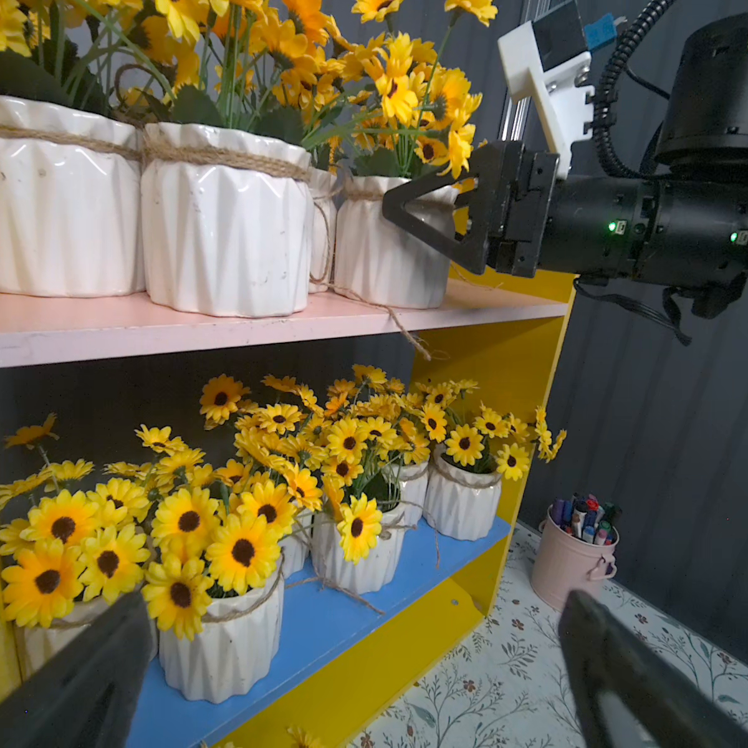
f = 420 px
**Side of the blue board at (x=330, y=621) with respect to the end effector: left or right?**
The blue board at (x=330, y=621)? left.

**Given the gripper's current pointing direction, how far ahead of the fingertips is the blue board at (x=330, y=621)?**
That'd be 175 millimeters.

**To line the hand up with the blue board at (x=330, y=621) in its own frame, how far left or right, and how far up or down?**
It's 20 millimeters left and 263 millimeters down.

